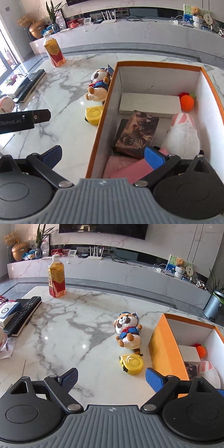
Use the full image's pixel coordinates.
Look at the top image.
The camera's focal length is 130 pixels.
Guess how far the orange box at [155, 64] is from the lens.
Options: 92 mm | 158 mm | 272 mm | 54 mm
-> 272 mm
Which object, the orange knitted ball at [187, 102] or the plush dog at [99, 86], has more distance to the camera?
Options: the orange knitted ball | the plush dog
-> the plush dog
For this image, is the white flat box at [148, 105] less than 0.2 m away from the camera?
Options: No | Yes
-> No
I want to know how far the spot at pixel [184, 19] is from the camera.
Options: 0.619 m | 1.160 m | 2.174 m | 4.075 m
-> 1.160 m
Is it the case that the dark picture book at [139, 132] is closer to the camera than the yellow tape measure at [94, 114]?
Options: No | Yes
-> Yes
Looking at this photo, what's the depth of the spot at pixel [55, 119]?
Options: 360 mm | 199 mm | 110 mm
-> 360 mm
